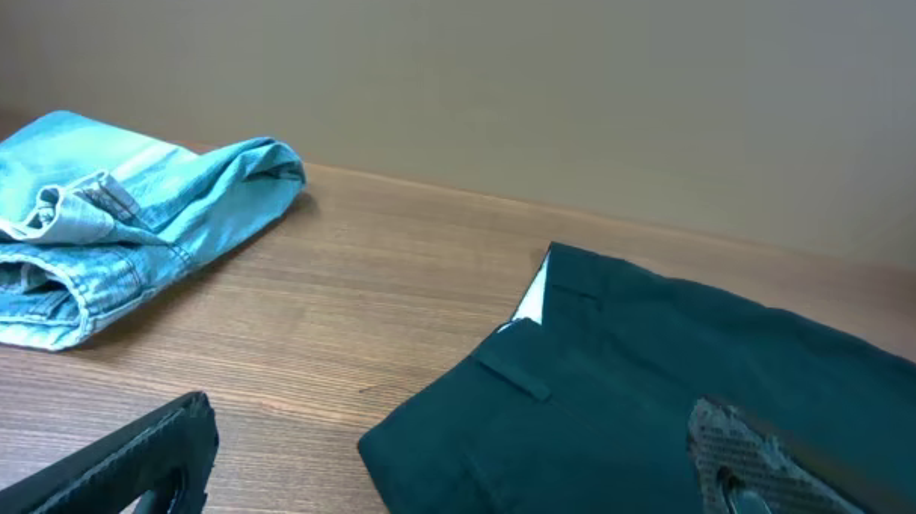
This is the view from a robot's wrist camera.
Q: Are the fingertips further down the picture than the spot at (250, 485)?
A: no
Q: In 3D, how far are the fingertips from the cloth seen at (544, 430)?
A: 23.9 centimetres
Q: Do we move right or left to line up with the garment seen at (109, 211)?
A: left
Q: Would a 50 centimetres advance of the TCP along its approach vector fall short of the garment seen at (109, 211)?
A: no
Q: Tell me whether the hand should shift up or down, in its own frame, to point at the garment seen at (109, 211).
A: down
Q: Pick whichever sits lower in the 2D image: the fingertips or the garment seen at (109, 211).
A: the fingertips
